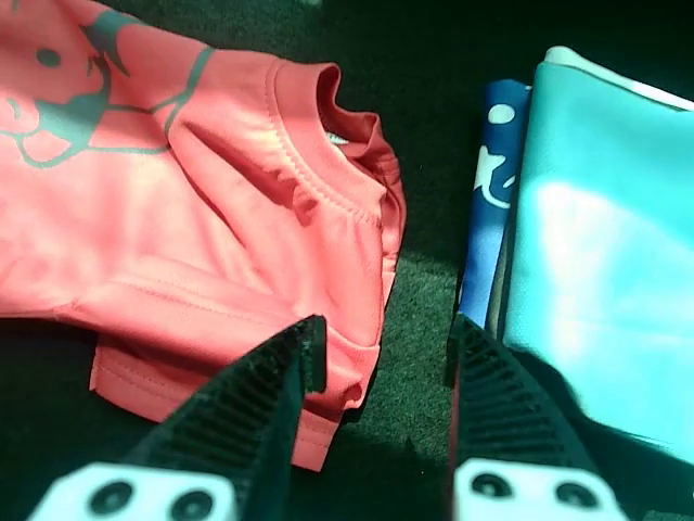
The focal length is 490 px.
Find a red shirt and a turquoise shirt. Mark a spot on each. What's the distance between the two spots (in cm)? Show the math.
Red shirt: at (164, 217), depth ≈ 22.3 cm
Turquoise shirt: at (607, 240), depth ≈ 18.6 cm
Gap across the image ≈ 18.0 cm
Depth gap = 22.3 - 18.6 = 3.7 cm
Total distance = √(gap across the image² + depth gap²) = √(18.0² + 3.7²) = 18.4 cm
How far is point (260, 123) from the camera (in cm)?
22.5
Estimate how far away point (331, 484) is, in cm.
24.1
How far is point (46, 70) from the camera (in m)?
0.23
